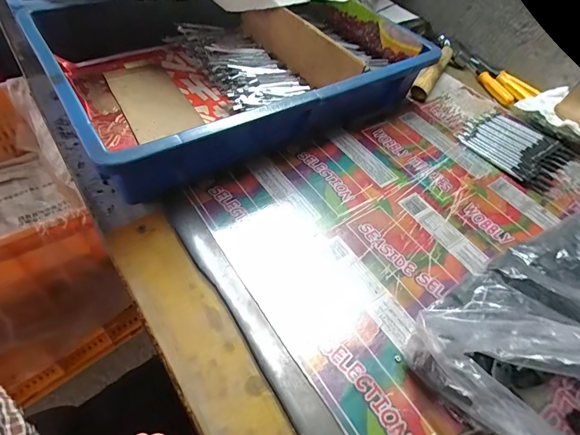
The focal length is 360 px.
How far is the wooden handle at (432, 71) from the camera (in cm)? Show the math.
Opposite edges: (448, 46), (414, 100)
Physical span ≈ 9.5 cm
Apparent span = √((448 - 414)² + (100 - 46)²) = 64 px
Depth = focal length · physical span / apparent span = 360 · 9.5 / 64 = 53.4 cm
